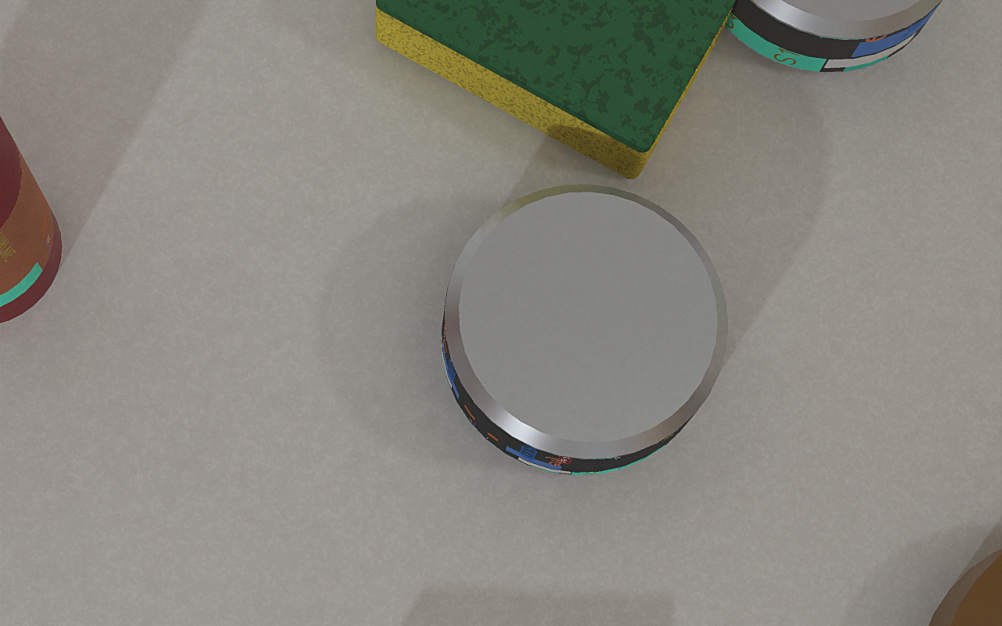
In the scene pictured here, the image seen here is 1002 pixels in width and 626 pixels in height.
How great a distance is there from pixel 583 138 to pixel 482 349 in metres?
0.085

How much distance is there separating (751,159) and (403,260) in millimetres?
119

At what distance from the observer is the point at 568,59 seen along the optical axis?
531 millimetres

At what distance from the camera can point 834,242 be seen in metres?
0.554

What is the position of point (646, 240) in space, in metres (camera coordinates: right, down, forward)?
(0.044, -0.022, 0.512)

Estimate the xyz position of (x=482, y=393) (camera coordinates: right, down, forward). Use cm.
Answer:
(-0.5, 2.3, 49.7)

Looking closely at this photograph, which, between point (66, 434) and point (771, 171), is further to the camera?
point (771, 171)

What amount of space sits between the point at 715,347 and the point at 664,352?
1.5cm

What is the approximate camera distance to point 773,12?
0.540m

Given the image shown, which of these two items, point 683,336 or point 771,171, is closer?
point 683,336

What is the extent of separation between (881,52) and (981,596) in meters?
0.179

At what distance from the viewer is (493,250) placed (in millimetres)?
508

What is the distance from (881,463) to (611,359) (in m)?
0.099

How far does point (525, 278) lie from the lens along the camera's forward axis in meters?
0.506

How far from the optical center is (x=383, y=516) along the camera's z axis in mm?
519

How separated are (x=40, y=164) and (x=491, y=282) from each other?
0.501ft

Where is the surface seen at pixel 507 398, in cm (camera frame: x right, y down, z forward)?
(0.2, 2.5, 49.6)

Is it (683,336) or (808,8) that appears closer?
(683,336)

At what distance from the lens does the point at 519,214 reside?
511 mm

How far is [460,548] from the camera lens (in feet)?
1.699

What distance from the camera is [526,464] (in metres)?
0.521
